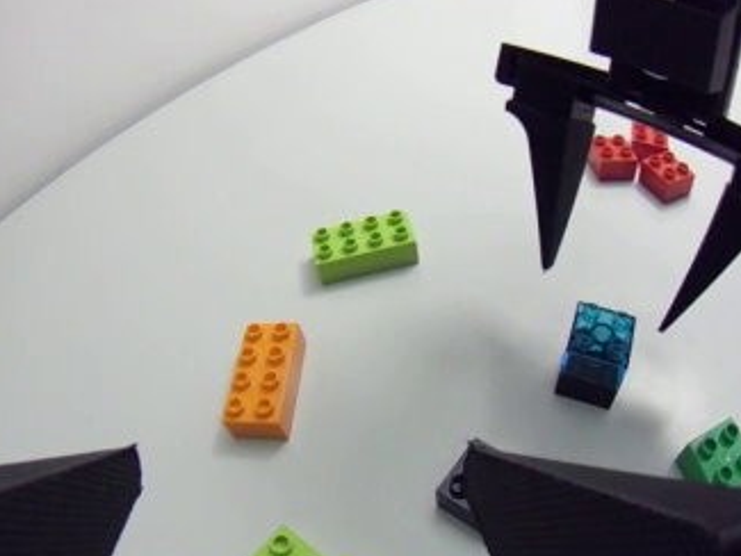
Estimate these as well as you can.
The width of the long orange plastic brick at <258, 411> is 3 centimetres.
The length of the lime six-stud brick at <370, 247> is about 6 centimetres.
